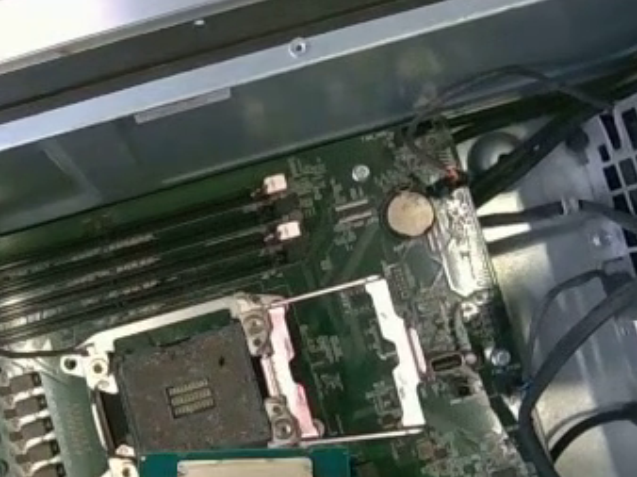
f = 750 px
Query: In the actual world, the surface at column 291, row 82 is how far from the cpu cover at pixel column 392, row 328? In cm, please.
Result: 14.6 centimeters.
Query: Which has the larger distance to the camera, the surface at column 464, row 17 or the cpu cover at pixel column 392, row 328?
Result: The cpu cover at pixel column 392, row 328.
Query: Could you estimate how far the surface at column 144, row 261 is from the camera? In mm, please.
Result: 322 millimeters.
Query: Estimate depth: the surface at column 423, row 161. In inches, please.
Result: 13.6 inches.
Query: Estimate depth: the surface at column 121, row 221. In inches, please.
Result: 12.7 inches.
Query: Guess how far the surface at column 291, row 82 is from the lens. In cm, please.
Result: 21.3 centimeters.
